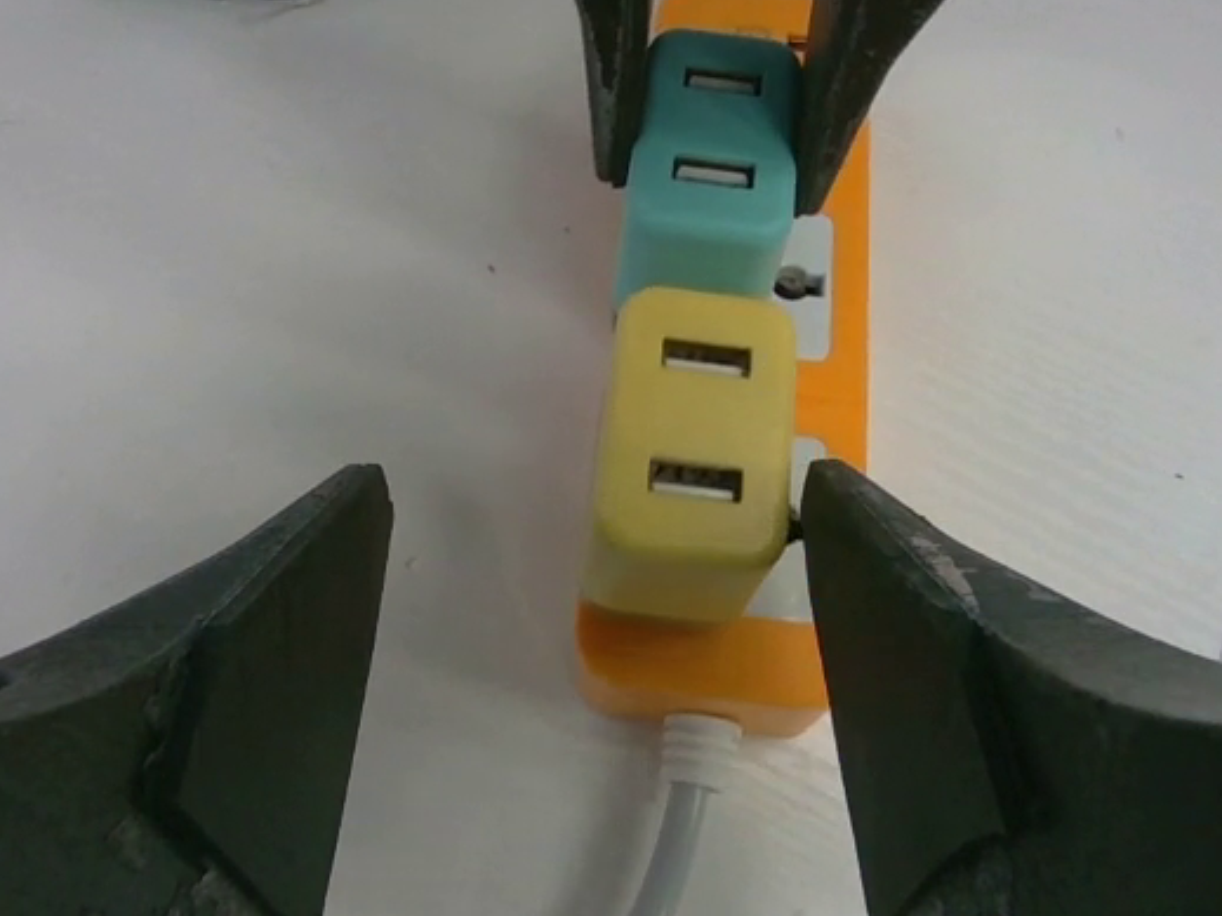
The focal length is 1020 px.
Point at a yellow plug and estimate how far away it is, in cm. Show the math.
Location: (700, 389)
Endpoints: (676, 620), (717, 295)
Size in pixels = sqrt((717 - 676)^2 + (620 - 295)^2) = 328 px
Physical size ≈ 4.7 cm
Depth = focal length * physical size / size in pixels = 1020 * 4.7 / 328 = 14.6 cm
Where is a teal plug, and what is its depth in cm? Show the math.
Location: (714, 147)
Endpoints: (629, 167), (795, 185)
Size in pixels = sqrt((795 - 629)^2 + (185 - 167)^2) = 167 px
Physical size ≈ 2.5 cm
Depth = focal length * physical size / size in pixels = 1020 * 2.5 / 167 = 15.3 cm
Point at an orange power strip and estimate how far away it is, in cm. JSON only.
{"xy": [735, 669], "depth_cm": 16.8}
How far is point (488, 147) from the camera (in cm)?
25.0
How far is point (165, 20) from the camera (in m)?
0.266
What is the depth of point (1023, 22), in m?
0.274
